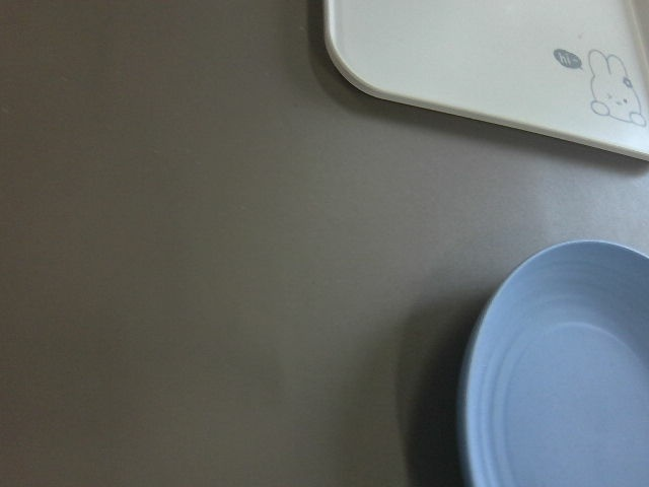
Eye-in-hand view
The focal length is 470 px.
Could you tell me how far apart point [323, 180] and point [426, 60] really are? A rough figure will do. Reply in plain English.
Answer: Close to 12 cm.
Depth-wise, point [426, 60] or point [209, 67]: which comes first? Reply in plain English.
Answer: Point [209, 67] is closest.
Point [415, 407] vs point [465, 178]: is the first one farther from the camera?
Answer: no
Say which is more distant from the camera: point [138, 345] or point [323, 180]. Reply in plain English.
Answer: Point [323, 180], by depth.
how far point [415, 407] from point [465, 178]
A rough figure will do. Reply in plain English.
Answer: Close to 14 cm.
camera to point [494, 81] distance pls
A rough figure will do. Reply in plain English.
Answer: The depth is 32 cm.
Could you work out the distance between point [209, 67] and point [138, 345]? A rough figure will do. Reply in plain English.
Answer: Roughly 15 cm in a straight line.
